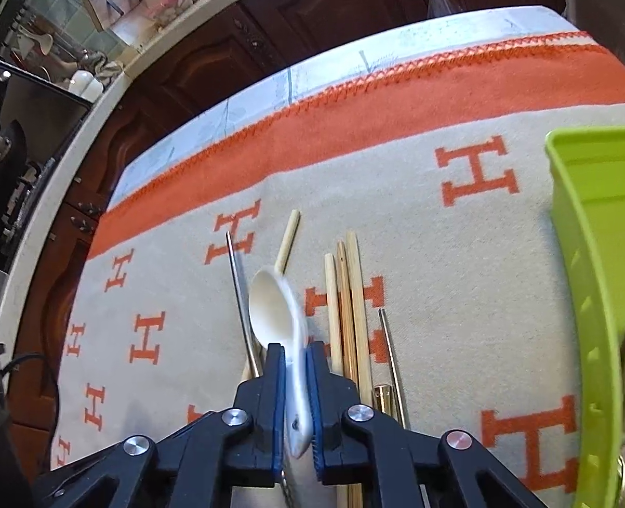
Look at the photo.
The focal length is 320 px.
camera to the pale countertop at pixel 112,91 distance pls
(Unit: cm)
58.9
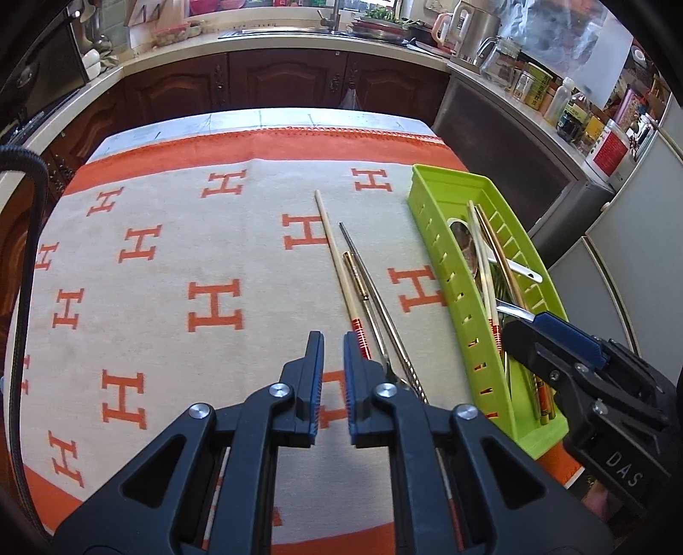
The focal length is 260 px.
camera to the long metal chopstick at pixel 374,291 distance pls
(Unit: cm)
21.7
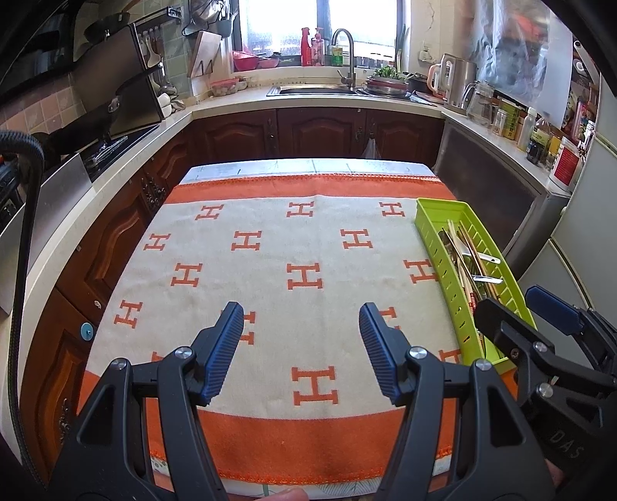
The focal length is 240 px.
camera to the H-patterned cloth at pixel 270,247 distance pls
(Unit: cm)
36.4
